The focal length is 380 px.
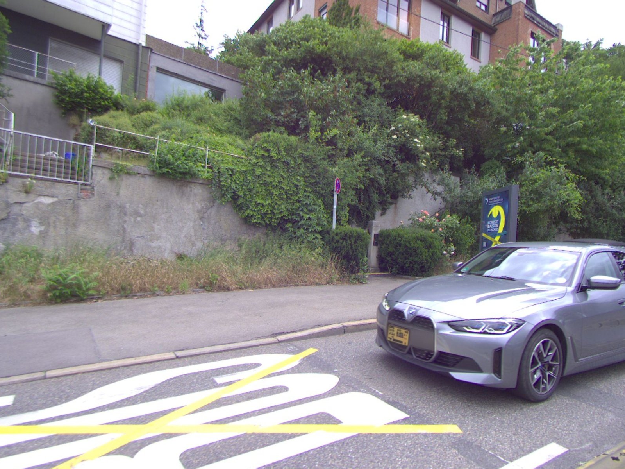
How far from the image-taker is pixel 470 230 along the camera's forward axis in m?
13.2

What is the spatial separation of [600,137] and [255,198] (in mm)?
13855

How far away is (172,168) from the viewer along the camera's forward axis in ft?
30.4

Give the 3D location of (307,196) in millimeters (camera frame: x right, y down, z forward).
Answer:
(-163, -1076, 11314)

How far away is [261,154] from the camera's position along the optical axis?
1091cm

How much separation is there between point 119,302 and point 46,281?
120 cm

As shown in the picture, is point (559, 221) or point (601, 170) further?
point (559, 221)

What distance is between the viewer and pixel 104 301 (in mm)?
6687

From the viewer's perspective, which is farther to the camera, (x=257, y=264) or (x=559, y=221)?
(x=559, y=221)

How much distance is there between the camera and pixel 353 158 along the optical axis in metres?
12.0

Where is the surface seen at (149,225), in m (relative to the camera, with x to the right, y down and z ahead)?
(-3.98, -0.21, 9.20)

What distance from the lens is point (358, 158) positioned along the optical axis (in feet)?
38.8

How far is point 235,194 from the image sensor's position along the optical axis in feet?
34.0

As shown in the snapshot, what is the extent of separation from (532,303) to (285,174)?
8.17 metres

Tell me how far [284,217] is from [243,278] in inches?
114

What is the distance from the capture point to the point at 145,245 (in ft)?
29.9

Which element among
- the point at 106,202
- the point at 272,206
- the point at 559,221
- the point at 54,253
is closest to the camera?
the point at 54,253

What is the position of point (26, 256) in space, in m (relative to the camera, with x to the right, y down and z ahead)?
(-5.78, 0.42, 7.55)

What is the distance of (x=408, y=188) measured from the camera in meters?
15.7

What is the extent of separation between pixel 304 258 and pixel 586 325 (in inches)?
252

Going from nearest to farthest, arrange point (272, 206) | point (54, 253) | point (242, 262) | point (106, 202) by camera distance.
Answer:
point (54, 253) → point (106, 202) → point (242, 262) → point (272, 206)

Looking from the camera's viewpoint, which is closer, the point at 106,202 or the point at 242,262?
the point at 106,202

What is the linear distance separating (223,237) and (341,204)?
3.63m
